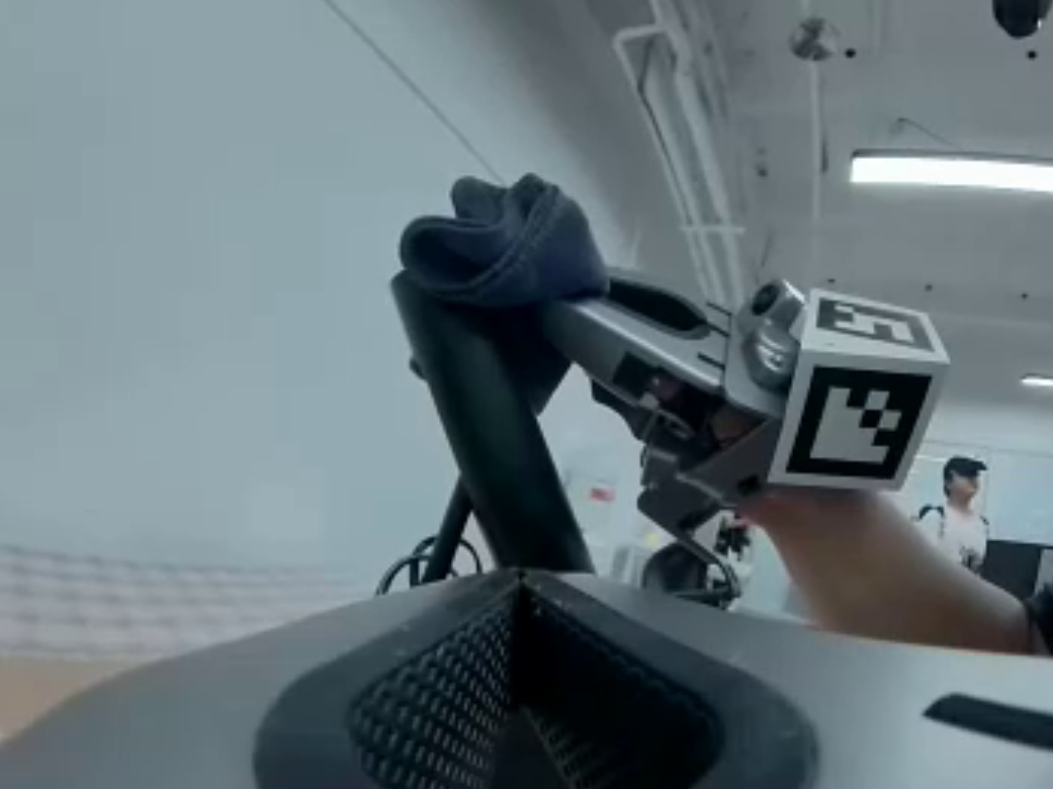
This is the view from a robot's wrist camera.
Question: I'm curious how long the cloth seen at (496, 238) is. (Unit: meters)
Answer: 0.088

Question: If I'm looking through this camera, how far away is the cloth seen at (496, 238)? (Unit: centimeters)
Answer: 19.8

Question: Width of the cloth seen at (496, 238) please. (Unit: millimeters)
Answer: 59

